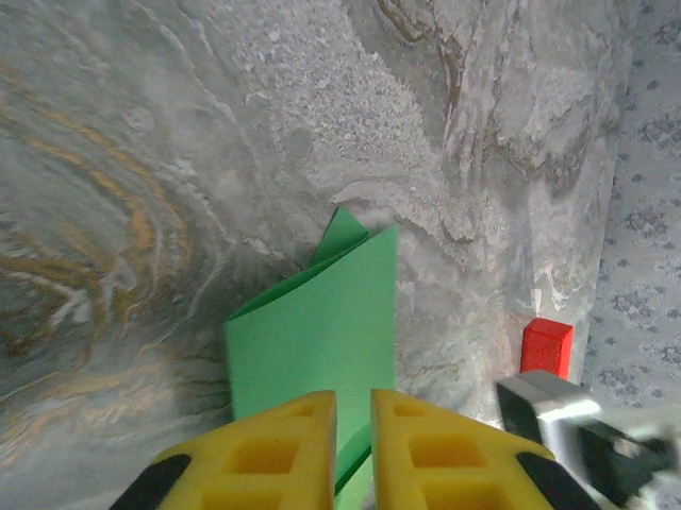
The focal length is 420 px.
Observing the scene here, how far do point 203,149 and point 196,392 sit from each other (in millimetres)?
70

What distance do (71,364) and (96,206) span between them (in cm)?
3.8

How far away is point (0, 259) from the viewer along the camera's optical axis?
8.4 cm

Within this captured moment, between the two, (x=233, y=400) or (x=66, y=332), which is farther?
(x=233, y=400)

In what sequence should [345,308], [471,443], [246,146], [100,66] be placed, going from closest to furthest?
1. [471,443]
2. [100,66]
3. [246,146]
4. [345,308]

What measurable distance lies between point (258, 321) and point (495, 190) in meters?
0.180

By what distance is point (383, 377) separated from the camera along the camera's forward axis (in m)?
0.194

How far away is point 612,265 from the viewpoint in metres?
0.581

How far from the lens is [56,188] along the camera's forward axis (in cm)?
8.9

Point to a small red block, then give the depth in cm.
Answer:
(547, 347), 32.8 cm

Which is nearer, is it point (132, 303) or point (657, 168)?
point (132, 303)

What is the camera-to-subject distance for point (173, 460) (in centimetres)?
6.2

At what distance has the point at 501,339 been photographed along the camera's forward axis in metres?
0.304

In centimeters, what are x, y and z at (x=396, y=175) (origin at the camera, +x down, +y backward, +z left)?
(-3.4, -17.7, -2.1)

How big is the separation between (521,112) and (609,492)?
213mm

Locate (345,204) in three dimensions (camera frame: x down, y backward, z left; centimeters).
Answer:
(-1.9, -15.7, 0.0)

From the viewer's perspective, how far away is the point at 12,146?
0.270 ft

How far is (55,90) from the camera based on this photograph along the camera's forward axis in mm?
86
